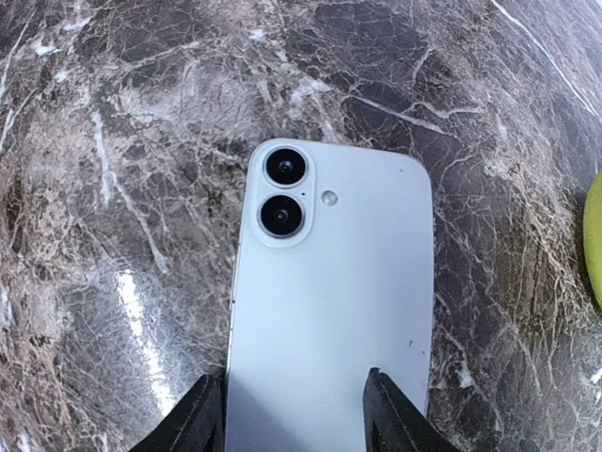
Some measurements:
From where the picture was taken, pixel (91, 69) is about 12.8 cm away.
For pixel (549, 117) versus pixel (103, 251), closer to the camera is pixel (103, 251).
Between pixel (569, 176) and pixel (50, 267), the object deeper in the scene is pixel (569, 176).
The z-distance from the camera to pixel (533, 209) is 12.8 cm.
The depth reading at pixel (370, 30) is 14.6 cm.
